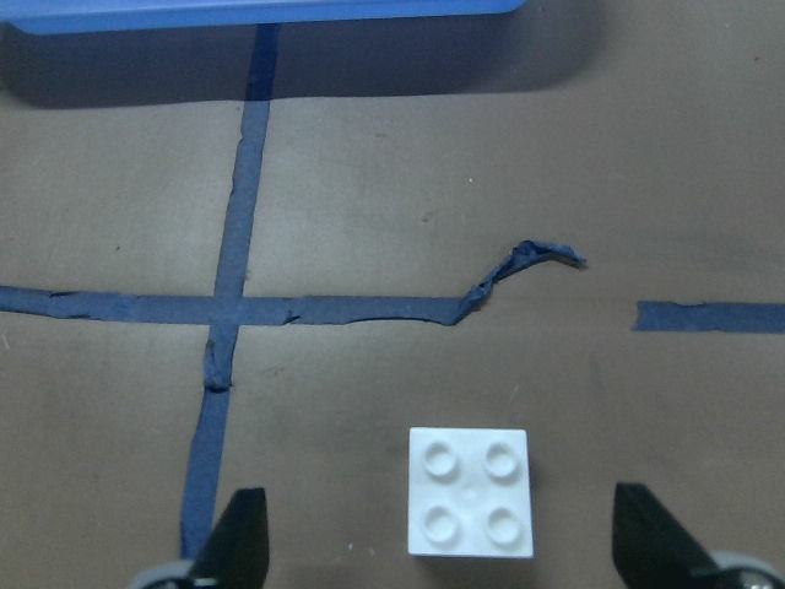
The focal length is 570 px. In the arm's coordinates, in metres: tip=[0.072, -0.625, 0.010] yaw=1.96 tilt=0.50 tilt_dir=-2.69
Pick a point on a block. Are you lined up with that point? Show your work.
Block: pixel (471, 491)
Where the gripper would land: (438, 503)
Offset right in the picture ≈ 0.008 m
Offset up in the picture ≈ 0.002 m
Picture right, in the arm's axes = (cos(yaw), sin(yaw)) = (cos(1.96), sin(1.96)) = (-0.379, 0.925)
Picture up, in the arm's axes = (-sin(yaw), cos(yaw)) = (-0.925, -0.379)
Move = offset right * picture right + offset up * picture up = 0.008 * (-0.379, 0.925) + 0.002 * (-0.925, -0.379) = (-0.005, 0.007) m
Goal = tip + move = (0.072, -0.625) + (-0.005, 0.007) = (0.067, -0.618) m
Length of the move = sqrt((-0.005)^2 + 0.007^2) = 0.009 m
Lined up (within 0.02 m)? 0.009 < 0.02, so yes
